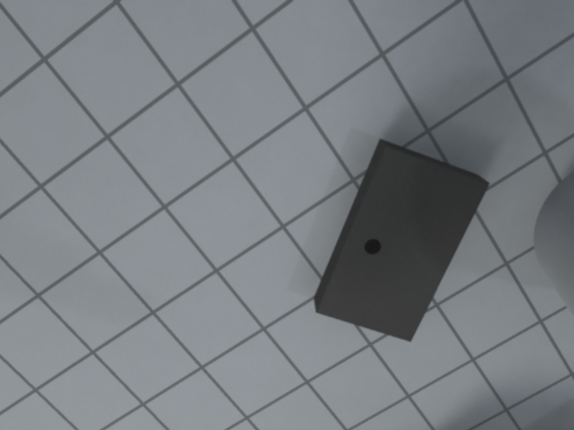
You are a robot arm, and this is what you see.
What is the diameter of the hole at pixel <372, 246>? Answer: 0.006 meters
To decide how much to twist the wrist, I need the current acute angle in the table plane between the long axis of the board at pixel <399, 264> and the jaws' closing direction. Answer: 69°
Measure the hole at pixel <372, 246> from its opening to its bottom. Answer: 0.008 meters
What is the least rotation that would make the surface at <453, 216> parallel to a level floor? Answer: 0°
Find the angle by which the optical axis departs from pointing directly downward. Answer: 18°
